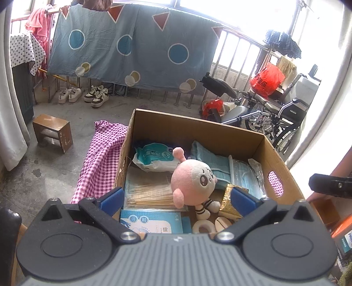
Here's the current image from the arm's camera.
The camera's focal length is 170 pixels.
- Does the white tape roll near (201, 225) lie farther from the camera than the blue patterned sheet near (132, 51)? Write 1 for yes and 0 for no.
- 0
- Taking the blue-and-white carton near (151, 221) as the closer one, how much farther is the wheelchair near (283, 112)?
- 0.787 metres.
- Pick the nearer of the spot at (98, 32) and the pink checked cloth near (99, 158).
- The pink checked cloth near (99, 158) is the nearer one.
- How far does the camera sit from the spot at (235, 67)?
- I'd estimate 1.606 metres.
